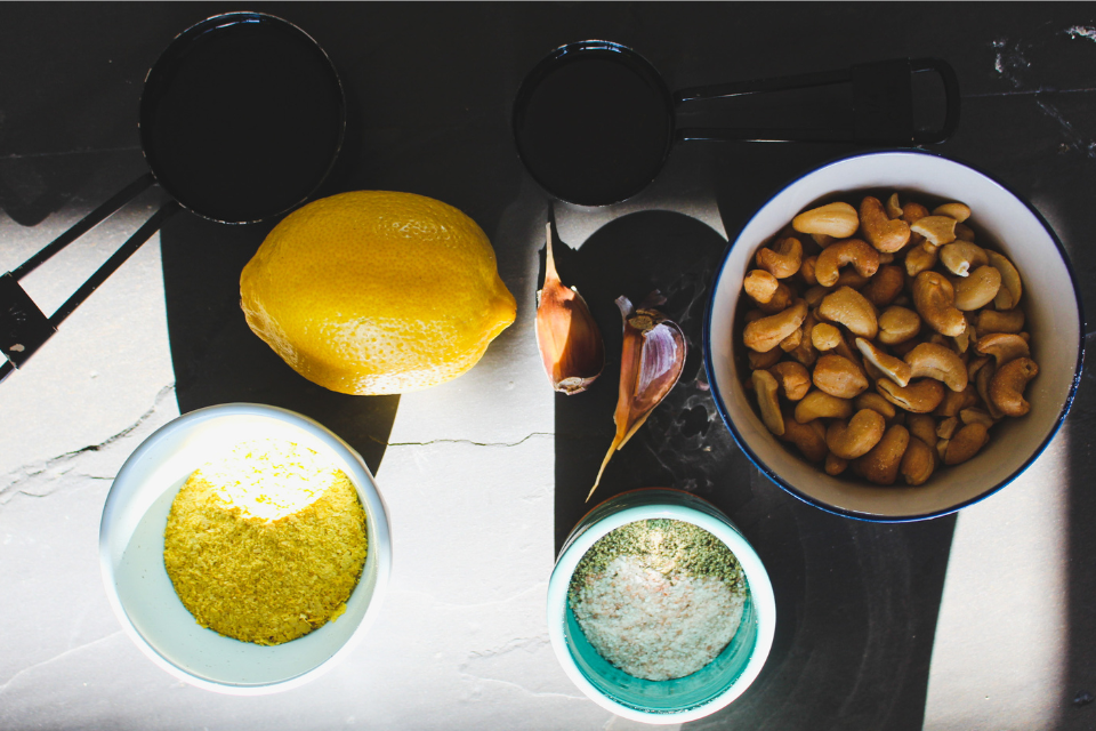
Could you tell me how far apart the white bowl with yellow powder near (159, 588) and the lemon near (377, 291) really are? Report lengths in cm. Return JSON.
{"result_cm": 13.5}
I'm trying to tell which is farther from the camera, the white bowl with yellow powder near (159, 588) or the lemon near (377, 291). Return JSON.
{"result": "white bowl with yellow powder"}
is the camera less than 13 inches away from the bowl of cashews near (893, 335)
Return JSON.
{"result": true}
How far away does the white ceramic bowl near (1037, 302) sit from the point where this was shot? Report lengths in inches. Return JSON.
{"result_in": 9.6}
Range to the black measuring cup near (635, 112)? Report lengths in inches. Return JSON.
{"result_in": 11.0}
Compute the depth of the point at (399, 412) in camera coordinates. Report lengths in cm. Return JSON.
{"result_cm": 29.5}
